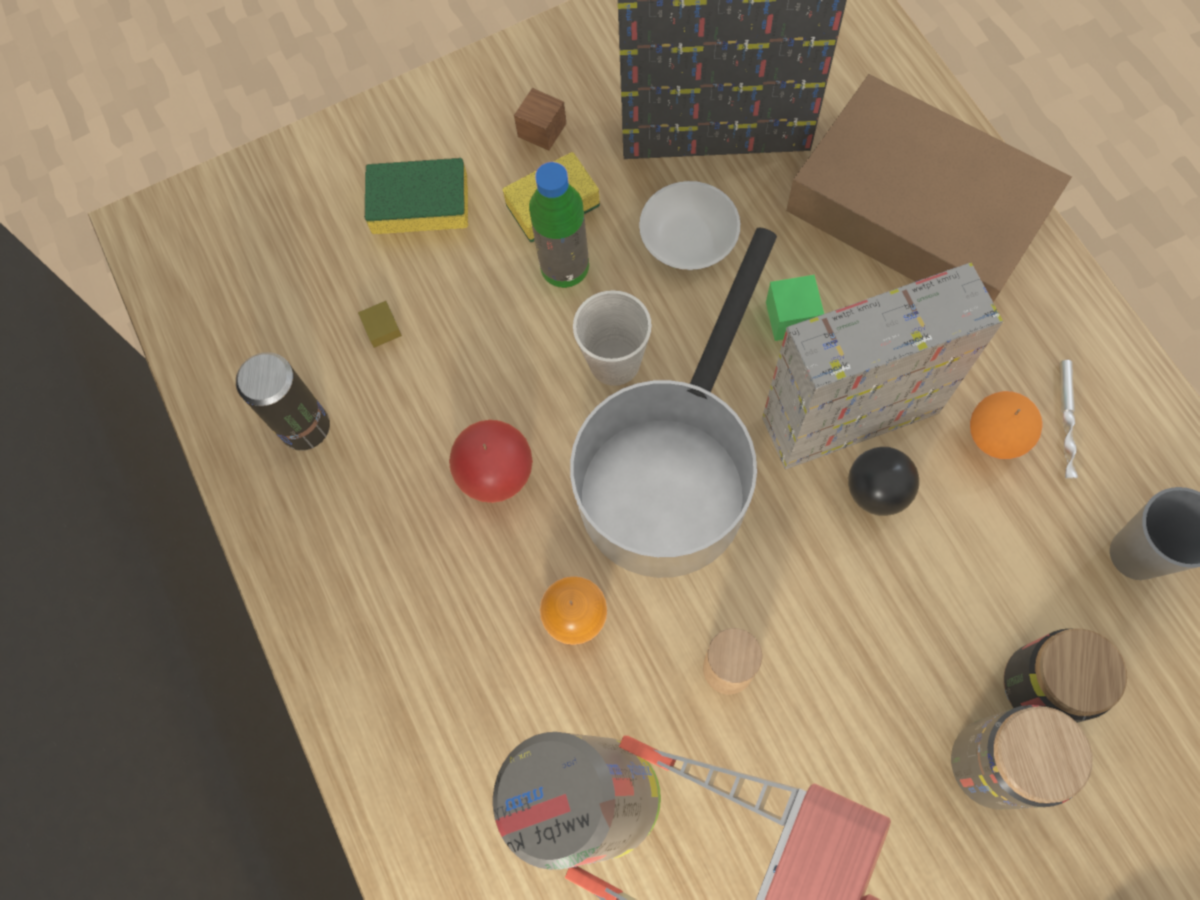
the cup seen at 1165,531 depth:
1.03 m
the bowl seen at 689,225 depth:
1.18 m
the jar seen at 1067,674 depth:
0.92 m
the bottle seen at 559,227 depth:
1.05 m
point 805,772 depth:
0.99 m
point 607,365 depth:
1.05 m
